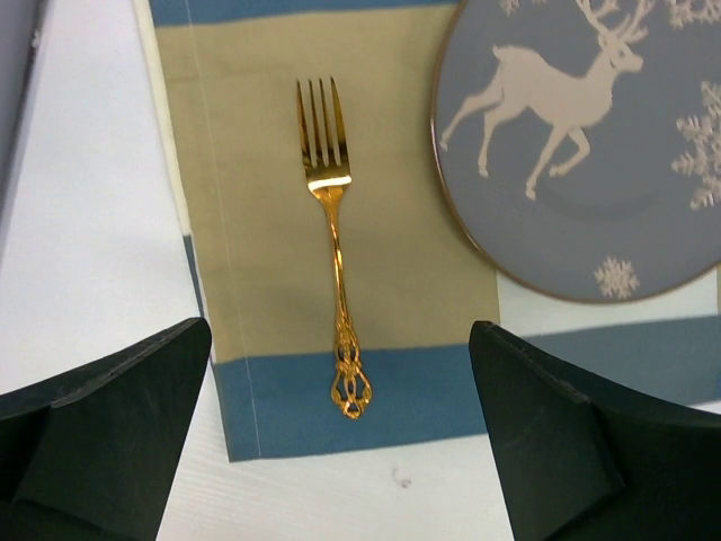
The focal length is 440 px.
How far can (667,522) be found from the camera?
61mm

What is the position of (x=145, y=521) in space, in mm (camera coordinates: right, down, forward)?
(-51, 59, 105)

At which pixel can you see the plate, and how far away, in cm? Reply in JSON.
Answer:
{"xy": [586, 135], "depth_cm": 25.2}

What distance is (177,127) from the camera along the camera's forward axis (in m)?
0.25

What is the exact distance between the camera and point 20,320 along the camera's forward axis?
0.892 feet

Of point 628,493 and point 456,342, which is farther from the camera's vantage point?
point 456,342

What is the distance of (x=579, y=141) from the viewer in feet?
0.83

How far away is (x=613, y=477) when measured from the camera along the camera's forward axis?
6.8 centimetres

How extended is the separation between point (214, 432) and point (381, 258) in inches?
6.21

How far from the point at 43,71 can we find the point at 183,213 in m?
0.11

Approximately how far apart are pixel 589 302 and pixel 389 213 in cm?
13.0

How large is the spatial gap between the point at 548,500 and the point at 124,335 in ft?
0.86

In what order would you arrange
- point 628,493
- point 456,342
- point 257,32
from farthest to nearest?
point 456,342, point 257,32, point 628,493

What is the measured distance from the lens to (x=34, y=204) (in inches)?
10.18

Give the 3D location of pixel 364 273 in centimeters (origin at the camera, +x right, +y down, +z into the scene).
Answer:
(0.5, -0.3, 26.6)

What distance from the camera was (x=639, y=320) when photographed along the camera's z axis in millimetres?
274

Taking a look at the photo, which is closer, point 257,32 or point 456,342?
point 257,32

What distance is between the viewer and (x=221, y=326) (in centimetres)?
27.0
